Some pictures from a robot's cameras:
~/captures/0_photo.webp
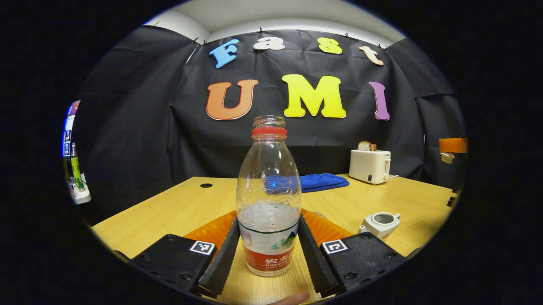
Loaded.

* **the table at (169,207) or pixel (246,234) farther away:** table at (169,207)
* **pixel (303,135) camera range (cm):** 60.5
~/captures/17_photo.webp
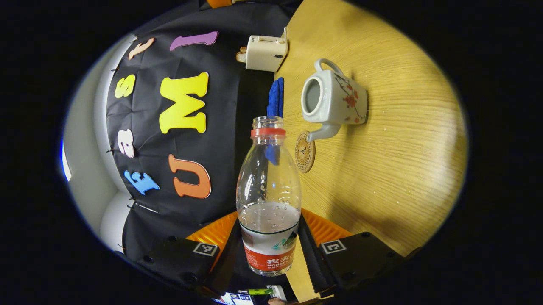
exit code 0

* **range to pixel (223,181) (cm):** 65.7
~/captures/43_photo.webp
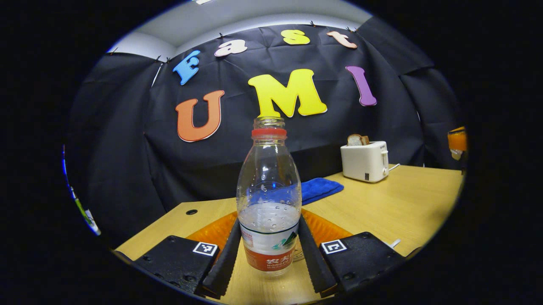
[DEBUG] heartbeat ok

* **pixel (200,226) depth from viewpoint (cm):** 29.7
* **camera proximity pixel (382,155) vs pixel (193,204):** pixel (382,155)
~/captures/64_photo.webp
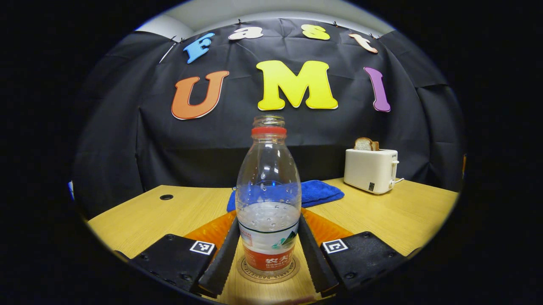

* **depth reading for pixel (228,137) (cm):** 47.0
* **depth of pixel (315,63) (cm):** 46.1
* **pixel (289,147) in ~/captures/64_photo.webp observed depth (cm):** 47.5
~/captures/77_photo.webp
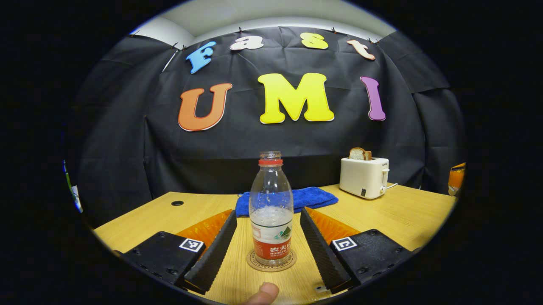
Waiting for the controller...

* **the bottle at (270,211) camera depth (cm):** 13.6
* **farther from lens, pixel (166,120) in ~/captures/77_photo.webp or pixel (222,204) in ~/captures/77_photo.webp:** pixel (166,120) in ~/captures/77_photo.webp
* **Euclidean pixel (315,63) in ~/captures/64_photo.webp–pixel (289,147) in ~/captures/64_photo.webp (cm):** 47.4
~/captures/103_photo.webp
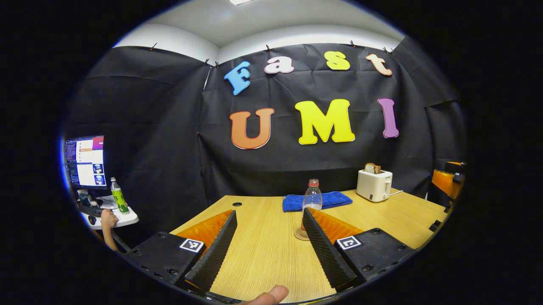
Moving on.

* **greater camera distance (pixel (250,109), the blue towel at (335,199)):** pixel (250,109)
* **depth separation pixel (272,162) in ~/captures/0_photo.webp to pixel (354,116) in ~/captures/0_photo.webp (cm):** 48.9
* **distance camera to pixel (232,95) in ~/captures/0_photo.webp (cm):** 62.3
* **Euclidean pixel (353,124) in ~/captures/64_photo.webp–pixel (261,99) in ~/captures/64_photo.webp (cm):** 39.4
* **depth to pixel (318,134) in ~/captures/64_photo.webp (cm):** 48.0
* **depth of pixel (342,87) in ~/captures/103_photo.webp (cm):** 65.4
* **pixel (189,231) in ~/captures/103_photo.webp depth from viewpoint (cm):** 8.3
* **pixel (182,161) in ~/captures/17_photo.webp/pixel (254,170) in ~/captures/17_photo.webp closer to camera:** pixel (254,170) in ~/captures/17_photo.webp
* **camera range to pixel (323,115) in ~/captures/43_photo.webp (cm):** 55.5
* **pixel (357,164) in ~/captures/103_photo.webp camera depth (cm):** 65.1
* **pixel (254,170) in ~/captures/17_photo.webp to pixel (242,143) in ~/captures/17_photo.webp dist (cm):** 53.1
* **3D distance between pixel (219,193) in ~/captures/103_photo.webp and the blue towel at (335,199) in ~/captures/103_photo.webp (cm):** 71.1
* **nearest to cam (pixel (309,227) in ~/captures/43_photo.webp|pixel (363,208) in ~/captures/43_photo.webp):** pixel (309,227) in ~/captures/43_photo.webp
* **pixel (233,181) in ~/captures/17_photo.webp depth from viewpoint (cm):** 66.0
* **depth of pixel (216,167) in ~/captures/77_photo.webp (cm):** 52.8
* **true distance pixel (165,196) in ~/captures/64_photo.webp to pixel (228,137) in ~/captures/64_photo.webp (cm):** 34.0
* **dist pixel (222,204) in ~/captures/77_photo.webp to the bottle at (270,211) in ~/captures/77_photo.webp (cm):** 35.9
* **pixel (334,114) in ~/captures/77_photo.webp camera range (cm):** 52.9
